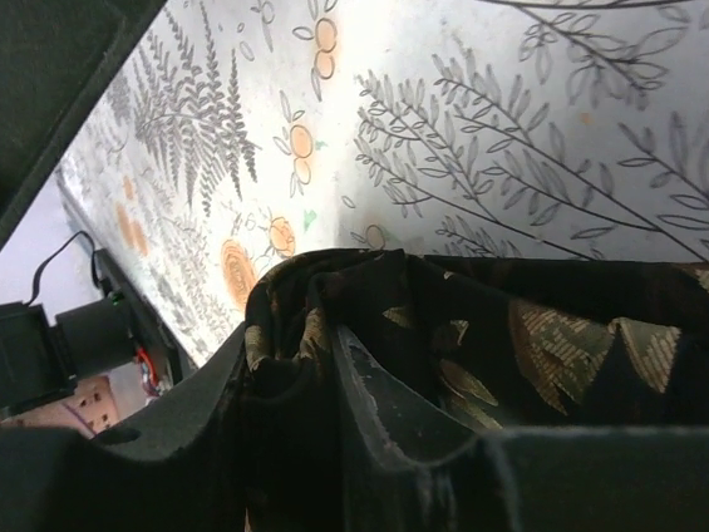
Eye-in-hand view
Input: Let me know whether the surface at (148, 201) is farther from the camera than 6 inches.
(1) No
(2) Yes
Output: (2)
Input: What's the range from the camera to the surface at (260, 341)?
(1) 10.8 inches
(2) 4.9 inches
Output: (2)
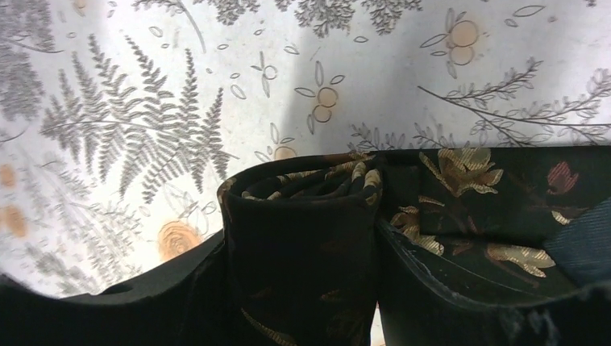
Input: Let me know whether the surface at (255, 214) is farther from the camera than 2 inches.
(1) No
(2) Yes
Output: (2)
Input: What's the range from the camera to the surface at (420, 179)?
(1) 5.8 inches
(2) 2.8 inches
Output: (1)
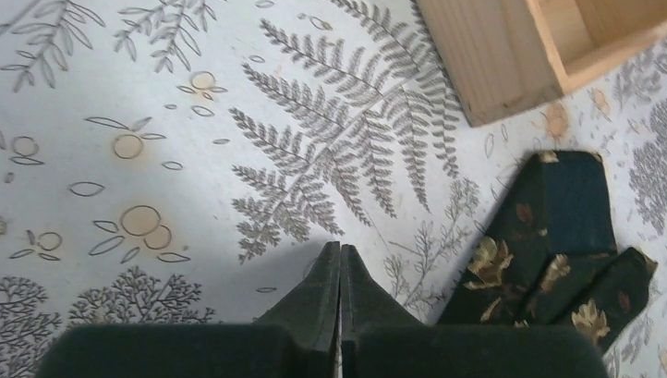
Input: Let me know whether the surface at (308, 166) is farther from the camera than 3.7 inches.
(1) No
(2) Yes
Output: (2)
Input: What's the range from the camera to the surface at (301, 111)?
(1) 10.5 inches
(2) 6.1 inches
(3) 3.6 inches
Output: (2)
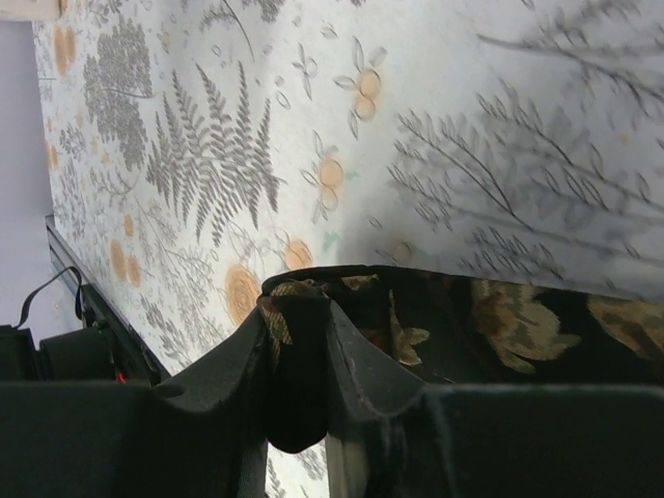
Input: Let me know whether the surface at (587, 47) is farther from the camera than 3 inches.
(1) No
(2) Yes
Output: (2)
Input: What's the range from the camera to the surface at (259, 122)?
(1) 8.0 inches
(2) 5.7 inches
(3) 11.2 inches
Output: (1)
